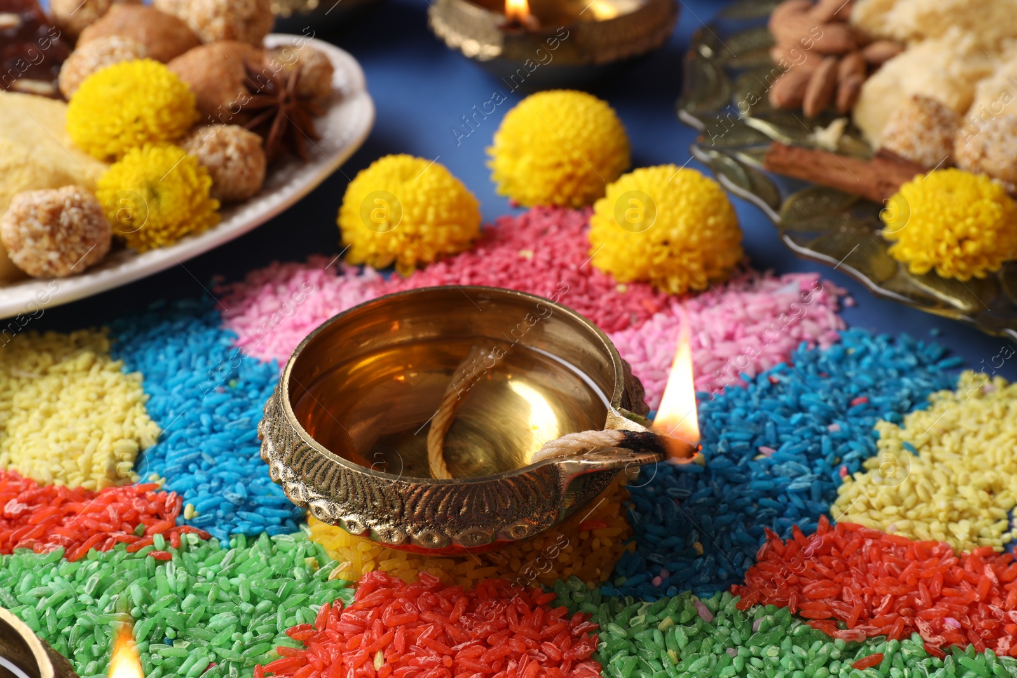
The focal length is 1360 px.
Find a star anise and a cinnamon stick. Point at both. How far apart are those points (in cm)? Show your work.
Star anise: at (279, 112), depth ~ 27.2 cm
Cinnamon stick: at (842, 169), depth ~ 25.8 cm
Offset across the image ~ 11.0 cm
Depth offset = 27.2 - 25.8 = 1.4 cm
Total distance = sqrt(offset across the image**2 + depth offset**2) = sqrt(11.0**2 + 1.4**2) = 11.1 cm
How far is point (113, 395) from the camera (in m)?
0.234
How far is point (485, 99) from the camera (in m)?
0.320
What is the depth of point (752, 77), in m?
0.289
